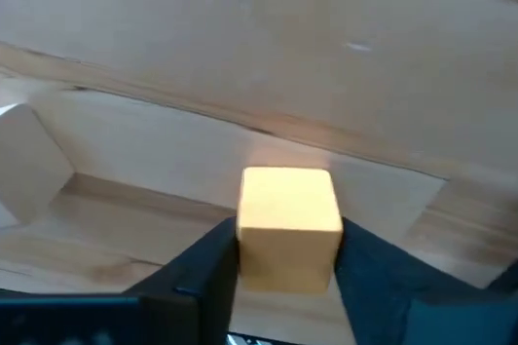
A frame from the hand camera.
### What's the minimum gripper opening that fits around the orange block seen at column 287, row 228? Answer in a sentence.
The width of the orange block seen at column 287, row 228 is 3.0 centimetres.

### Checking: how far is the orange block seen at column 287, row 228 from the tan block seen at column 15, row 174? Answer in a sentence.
The estimated distance from the tan block seen at column 15, row 174 to the orange block seen at column 287, row 228 is 8.2 centimetres.

